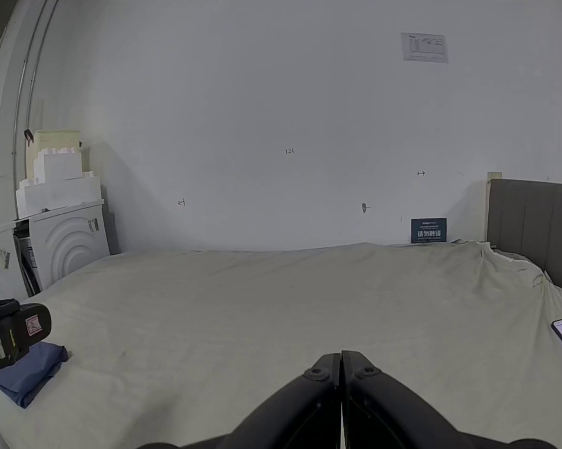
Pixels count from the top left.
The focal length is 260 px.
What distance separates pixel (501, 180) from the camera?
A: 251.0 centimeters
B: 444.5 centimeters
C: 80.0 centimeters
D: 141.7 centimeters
C

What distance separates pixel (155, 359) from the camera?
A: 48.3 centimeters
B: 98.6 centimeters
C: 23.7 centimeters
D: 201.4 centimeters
A

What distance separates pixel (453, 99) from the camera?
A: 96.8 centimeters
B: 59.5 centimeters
A

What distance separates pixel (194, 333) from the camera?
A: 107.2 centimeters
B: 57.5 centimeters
B

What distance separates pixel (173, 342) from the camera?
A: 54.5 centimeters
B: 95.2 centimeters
A

